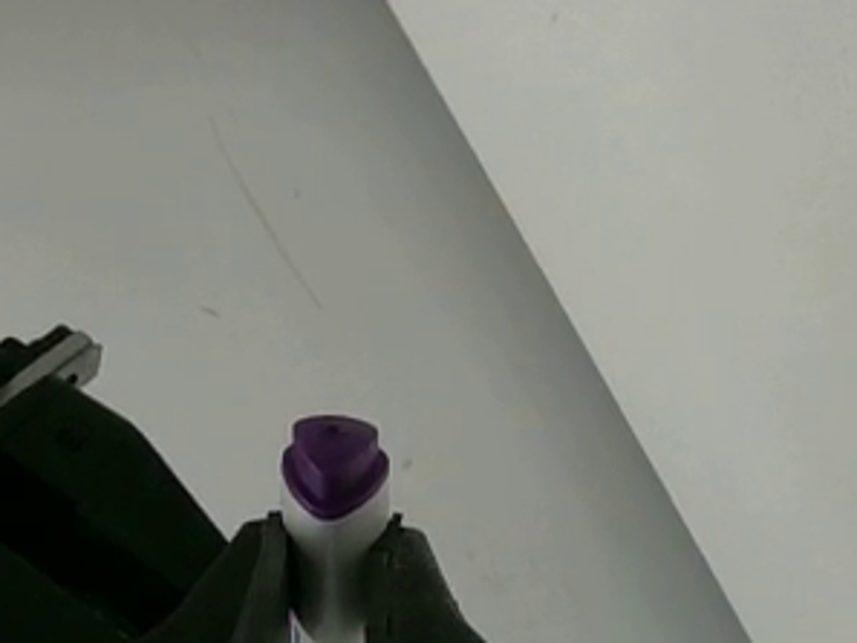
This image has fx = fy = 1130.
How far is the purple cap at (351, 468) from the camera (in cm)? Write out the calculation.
Real size ≈ 1.2 cm
Endpoints: (284, 468), (388, 468)
Apparent size = 388 − 284 = 104 px
Distance = focal length × real size / apparent size = 1130 × 1.2 / 104 = 13.0 cm
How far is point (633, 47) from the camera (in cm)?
51.2
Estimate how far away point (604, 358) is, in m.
0.741
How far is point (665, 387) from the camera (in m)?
0.668
